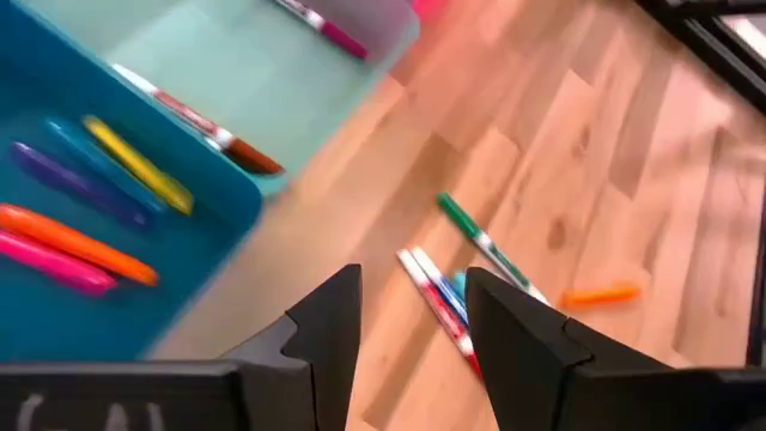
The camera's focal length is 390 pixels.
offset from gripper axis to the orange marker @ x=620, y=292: 20.8 centimetres right, then 13.2 centimetres down
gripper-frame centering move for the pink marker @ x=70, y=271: 18.9 centimetres left, then 4.7 centimetres down
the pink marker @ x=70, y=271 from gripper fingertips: 21.8 centimetres
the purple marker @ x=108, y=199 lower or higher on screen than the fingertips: higher
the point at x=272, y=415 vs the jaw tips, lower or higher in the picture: lower
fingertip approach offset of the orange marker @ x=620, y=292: 21.8 centimetres
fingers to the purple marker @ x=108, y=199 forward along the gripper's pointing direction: 13.2 centimetres
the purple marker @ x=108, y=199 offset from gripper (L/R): 18.3 centimetres left
